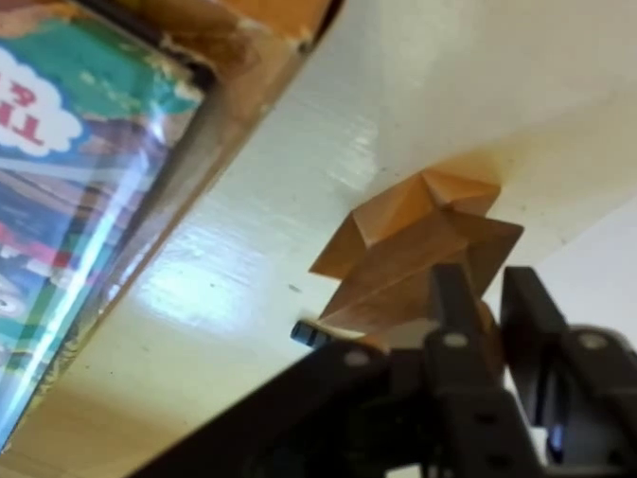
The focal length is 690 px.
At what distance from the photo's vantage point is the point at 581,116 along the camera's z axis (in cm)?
18.5

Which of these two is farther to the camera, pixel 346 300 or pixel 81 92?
pixel 346 300

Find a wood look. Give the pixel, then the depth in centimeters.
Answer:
(397,220), 20.9 centimeters

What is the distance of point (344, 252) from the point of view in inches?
8.81

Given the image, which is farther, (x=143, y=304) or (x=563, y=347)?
(x=143, y=304)

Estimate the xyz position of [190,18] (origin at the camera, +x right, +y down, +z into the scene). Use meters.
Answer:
(-0.023, -0.040, 0.127)

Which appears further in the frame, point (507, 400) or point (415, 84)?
point (415, 84)

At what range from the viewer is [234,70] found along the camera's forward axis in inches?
5.25

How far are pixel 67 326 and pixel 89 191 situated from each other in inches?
2.69

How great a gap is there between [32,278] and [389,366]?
4.49 inches

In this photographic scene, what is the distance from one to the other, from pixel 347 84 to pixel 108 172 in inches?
2.97

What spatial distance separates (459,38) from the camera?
17.6 cm

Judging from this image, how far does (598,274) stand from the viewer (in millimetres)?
230

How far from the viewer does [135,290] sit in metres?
0.308

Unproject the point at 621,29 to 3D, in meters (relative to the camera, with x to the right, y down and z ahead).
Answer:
(0.073, -0.050, 0.163)

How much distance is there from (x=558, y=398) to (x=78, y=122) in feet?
0.351

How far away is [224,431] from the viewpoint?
0.101m

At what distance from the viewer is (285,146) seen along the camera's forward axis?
0.722 ft

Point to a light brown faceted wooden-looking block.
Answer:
(419, 268)
